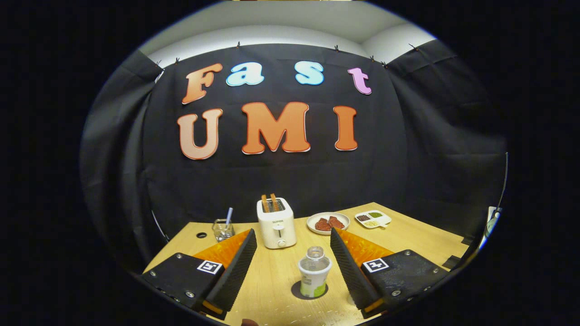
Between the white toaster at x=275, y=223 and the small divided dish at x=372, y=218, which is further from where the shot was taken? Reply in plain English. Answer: Comparing the white toaster at x=275, y=223 and the small divided dish at x=372, y=218, the more distant object is the small divided dish.
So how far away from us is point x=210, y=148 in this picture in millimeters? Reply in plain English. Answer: Along the camera's viewing axis, point x=210, y=148 is 647 millimetres out.
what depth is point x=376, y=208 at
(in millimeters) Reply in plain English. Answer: The camera is separated from point x=376, y=208 by 699 millimetres.
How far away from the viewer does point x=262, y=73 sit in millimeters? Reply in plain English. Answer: The picture puts point x=262, y=73 at a depth of 676 millimetres.
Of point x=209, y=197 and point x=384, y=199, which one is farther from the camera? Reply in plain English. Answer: In this photo, of point x=384, y=199 and point x=209, y=197, the more distant one is point x=384, y=199.
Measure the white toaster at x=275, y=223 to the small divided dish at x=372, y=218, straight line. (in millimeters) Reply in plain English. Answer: The real-world distance between the white toaster at x=275, y=223 and the small divided dish at x=372, y=218 is approximately 455 millimetres.
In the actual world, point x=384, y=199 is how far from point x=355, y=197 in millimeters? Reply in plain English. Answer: Measured point to point, point x=384, y=199 and point x=355, y=197 are 279 millimetres apart.
